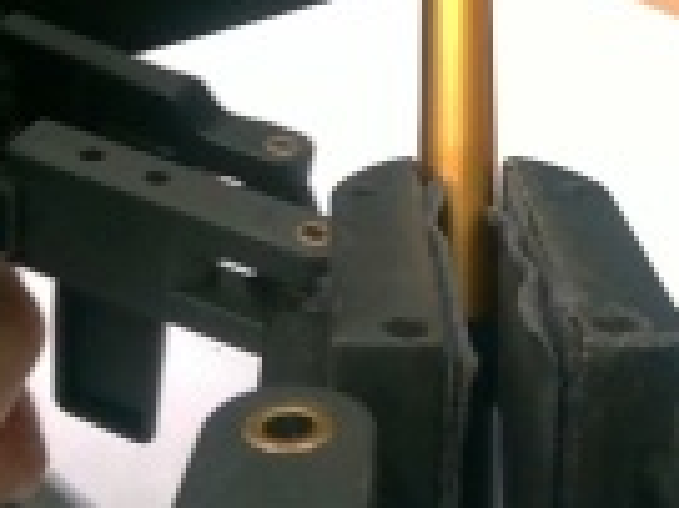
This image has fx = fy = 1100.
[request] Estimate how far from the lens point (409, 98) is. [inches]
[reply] 18.0 inches
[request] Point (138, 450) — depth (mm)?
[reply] 295 millimetres
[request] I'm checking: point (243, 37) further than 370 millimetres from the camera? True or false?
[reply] true
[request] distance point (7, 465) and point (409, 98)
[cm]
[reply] 30.1 centimetres
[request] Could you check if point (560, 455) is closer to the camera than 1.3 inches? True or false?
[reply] false
